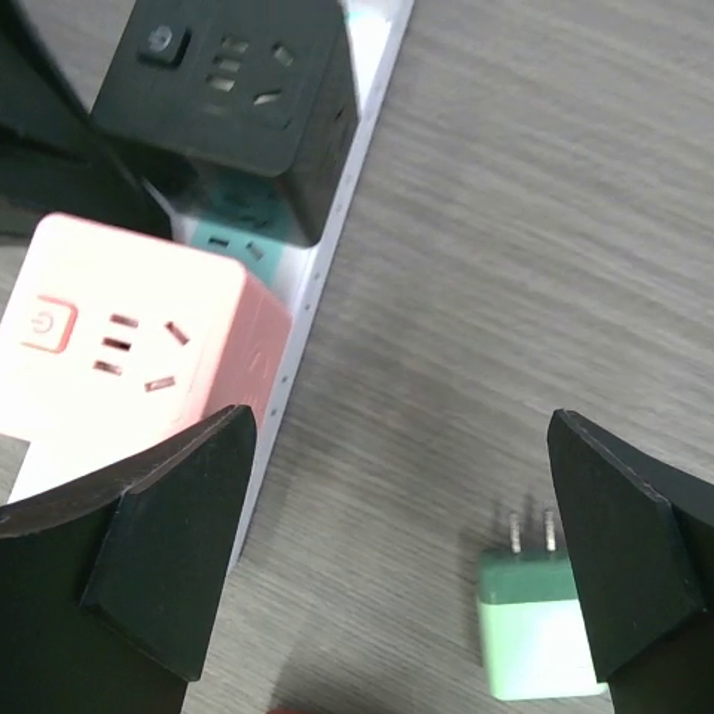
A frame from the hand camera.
Q1. If the robot turned its wrist camera as little as possible so that the pink outlet just slipped out of view, would it turn right or left?
A1. right

Q2. If someone behind the camera can't find the plug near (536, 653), should I say check to the right or left of the pink outlet?
A2. right

Q3. With the camera's rightward direction counted as positive, is the sideways correction the gripper needs to line up with the plug positive or negative?
A3. positive

Q4. If a banner gradually covered the image from the bottom up, which of the plug or the pink outlet would be hidden first?
A4. the plug

